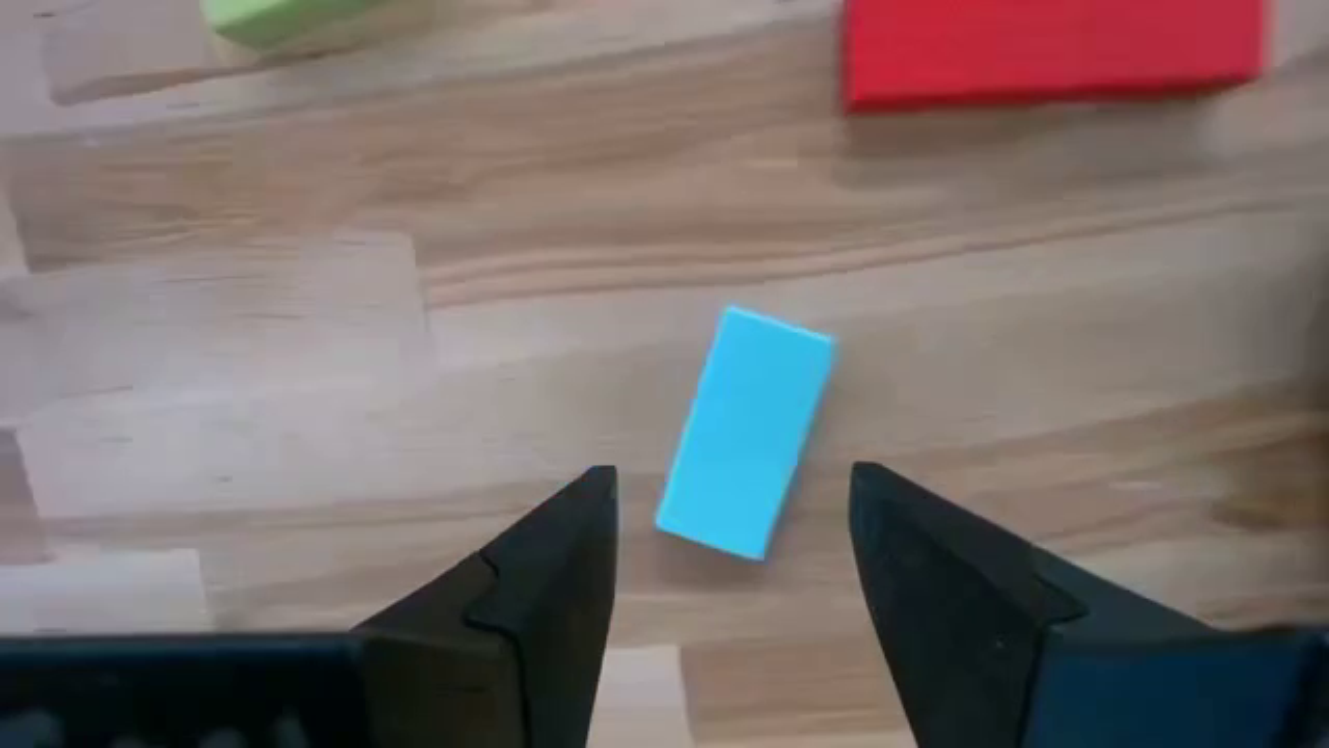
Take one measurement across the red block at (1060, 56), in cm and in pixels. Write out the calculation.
Physical size ≈ 8.9 cm
Opposite edges: (846, 56), (1261, 56)
Size in pixels = 1261 − 846 = 415 px
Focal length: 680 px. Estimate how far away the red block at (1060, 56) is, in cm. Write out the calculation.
Depth = focal length × physical size / size in pixels = 680 × 8.9 / 415 = 14.6 cm
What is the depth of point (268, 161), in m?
0.187
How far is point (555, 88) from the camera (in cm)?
17.6
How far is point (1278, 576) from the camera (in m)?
0.174
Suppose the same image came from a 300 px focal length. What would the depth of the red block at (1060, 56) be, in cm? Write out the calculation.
Depth = focal length × physical size / size in pixels = 300 × 8.9 / 415 = 6.4 cm
